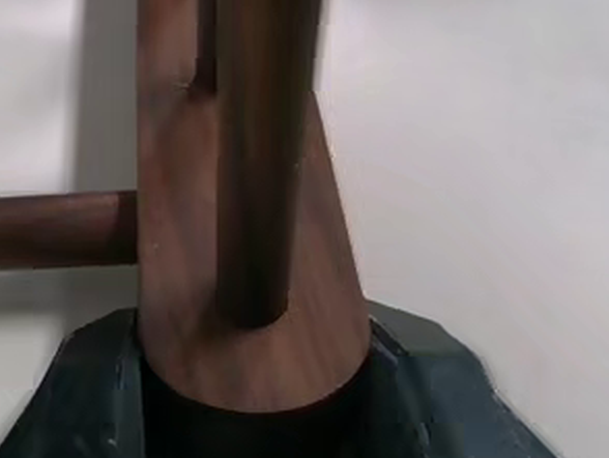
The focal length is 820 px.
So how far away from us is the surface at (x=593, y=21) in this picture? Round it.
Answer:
0.15m
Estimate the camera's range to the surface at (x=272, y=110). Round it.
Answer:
0.06m
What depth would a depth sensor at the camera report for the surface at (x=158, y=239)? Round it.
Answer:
0.09m
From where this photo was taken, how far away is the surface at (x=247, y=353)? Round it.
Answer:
0.08m
